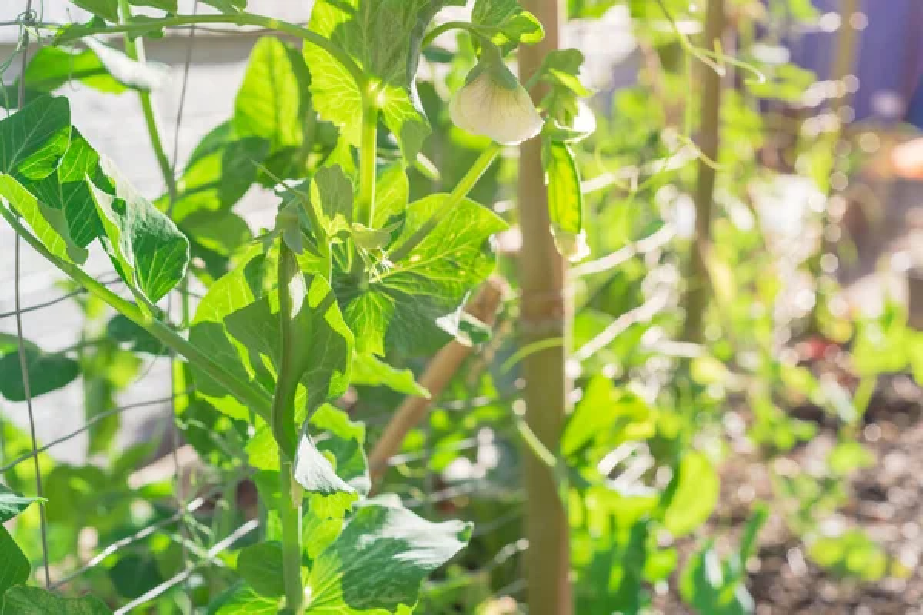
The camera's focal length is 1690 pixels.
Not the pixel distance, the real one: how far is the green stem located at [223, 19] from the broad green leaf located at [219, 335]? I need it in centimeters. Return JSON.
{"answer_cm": 14.1}

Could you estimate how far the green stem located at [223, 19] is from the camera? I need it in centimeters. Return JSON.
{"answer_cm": 68.0}

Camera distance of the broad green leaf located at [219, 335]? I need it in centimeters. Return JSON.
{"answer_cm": 73.6}

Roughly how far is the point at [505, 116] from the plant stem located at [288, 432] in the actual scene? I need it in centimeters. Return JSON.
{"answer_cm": 15.8}

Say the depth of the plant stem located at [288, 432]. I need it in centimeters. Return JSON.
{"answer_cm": 69.1}

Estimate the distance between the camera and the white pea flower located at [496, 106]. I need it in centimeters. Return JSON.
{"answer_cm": 69.5}

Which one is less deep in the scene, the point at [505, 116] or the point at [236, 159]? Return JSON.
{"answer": "point at [505, 116]"}

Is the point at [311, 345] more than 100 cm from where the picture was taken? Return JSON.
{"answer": false}

